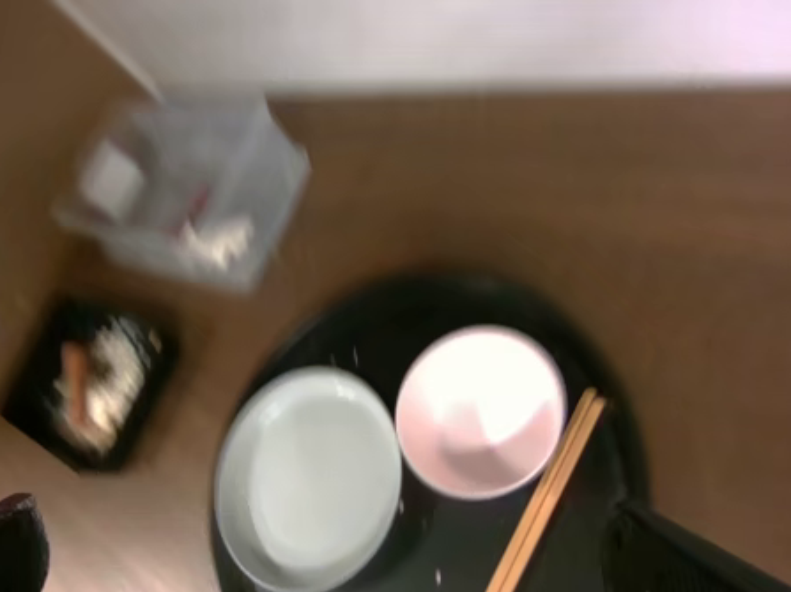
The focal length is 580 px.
Aligning the fingers with the shallow black tray at (445, 546), as seen in the wrist camera, takes a vertical move of 25.9 cm down.
Compared with the fingertips, the shallow black tray at (445, 546) sits off to the side by 9.4 cm to the right.
Along the tool axis, the shallow black tray at (445, 546) sits beyond the tool tip by 24.2 cm.
